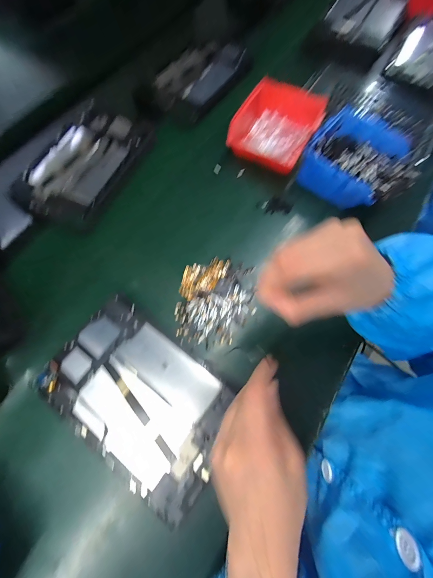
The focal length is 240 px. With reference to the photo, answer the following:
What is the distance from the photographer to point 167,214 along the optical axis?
1.572ft

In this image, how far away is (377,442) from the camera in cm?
24.1

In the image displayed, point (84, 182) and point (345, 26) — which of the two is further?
point (345, 26)

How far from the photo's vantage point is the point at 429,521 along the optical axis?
0.171 meters

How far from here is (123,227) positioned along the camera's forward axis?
0.455 m

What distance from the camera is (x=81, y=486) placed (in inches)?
12.83

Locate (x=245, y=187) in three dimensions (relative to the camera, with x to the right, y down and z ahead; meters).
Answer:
(0.053, -0.184, 0.442)

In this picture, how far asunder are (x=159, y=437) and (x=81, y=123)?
21.73 inches

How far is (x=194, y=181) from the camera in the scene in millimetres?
459

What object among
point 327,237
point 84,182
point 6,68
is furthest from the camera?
point 6,68

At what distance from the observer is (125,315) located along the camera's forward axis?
13.13 inches

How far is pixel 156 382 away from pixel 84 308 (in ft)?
0.639

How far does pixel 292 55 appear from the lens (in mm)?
811

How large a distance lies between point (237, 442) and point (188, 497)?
0.524 feet

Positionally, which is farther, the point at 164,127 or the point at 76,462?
the point at 164,127

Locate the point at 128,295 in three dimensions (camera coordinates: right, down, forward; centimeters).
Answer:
(-12.5, 0.9, 34.7)

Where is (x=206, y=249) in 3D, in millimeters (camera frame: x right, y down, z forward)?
(-20, -82, 502)

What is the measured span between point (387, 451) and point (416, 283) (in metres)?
0.158

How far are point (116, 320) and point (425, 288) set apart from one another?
0.337 metres

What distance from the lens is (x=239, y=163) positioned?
43.6 cm

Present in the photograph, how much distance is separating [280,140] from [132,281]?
14.74 inches

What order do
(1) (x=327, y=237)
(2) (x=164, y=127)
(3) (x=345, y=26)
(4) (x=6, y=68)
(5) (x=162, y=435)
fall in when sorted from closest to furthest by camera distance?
1. (1) (x=327, y=237)
2. (5) (x=162, y=435)
3. (2) (x=164, y=127)
4. (3) (x=345, y=26)
5. (4) (x=6, y=68)

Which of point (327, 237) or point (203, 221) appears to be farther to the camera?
point (203, 221)
